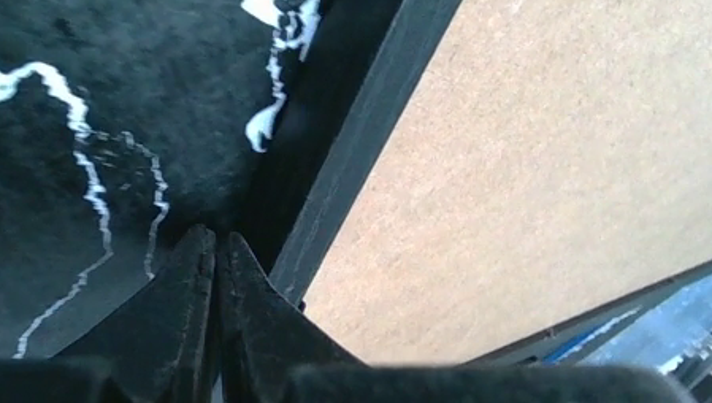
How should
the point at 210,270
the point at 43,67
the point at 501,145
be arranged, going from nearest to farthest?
1. the point at 43,67
2. the point at 210,270
3. the point at 501,145

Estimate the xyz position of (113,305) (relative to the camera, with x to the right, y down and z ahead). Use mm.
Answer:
(-53, 23, 145)

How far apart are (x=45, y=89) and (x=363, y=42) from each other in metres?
0.055

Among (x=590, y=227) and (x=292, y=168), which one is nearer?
(x=292, y=168)

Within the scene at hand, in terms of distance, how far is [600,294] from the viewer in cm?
39.6

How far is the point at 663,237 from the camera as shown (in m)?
0.387

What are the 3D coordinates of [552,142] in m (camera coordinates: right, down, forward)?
(0.056, -0.018, 0.214)

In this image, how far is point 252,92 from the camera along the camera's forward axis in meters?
0.126

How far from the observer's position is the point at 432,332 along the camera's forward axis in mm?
276

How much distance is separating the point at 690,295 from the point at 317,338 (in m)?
0.600

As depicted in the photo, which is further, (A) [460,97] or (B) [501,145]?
(B) [501,145]

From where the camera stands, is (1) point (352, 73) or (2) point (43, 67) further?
(1) point (352, 73)

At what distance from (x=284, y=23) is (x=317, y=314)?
0.102m

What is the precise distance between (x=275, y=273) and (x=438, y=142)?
0.052 metres

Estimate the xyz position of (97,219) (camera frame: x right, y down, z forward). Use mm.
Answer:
(-48, 4, 123)

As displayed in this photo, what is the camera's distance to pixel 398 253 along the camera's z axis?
20.4 cm

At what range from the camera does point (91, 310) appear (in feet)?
0.460

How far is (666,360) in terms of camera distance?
0.914m

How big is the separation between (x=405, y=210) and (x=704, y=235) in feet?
1.078

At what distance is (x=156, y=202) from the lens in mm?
130

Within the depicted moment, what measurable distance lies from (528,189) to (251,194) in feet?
0.372

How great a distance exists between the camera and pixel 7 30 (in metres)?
0.086

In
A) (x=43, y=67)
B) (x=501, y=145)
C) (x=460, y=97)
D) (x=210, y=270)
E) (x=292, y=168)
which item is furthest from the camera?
(x=501, y=145)
